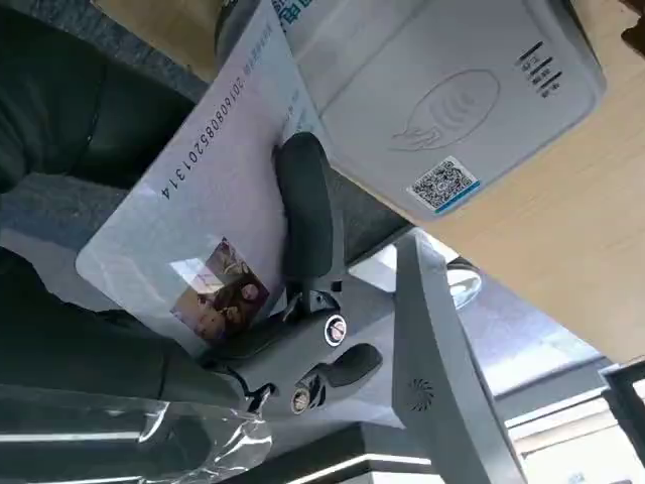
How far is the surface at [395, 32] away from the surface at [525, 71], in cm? 4.7 cm
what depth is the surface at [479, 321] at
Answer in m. 2.102 m
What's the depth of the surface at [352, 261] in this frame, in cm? 151.3 cm
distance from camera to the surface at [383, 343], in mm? 2066 mm
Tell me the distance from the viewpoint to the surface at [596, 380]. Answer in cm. 284.8 cm
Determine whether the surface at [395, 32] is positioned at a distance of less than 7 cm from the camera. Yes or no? no
